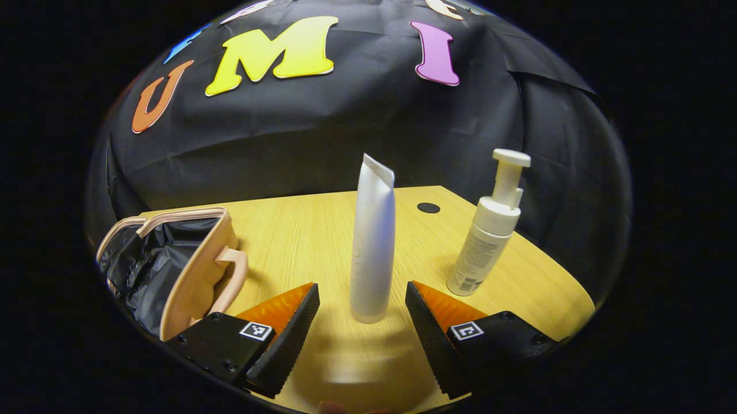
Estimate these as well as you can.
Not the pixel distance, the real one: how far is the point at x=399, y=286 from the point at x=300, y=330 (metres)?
0.145 metres

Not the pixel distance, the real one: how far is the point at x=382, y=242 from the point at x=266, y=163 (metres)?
0.392 metres

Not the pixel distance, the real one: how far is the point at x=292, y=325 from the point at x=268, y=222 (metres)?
0.297 metres

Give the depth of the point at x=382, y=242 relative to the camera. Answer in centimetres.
10.9 centimetres

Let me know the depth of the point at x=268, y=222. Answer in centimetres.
32.3 centimetres

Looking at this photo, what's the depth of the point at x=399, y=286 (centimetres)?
20.1 centimetres

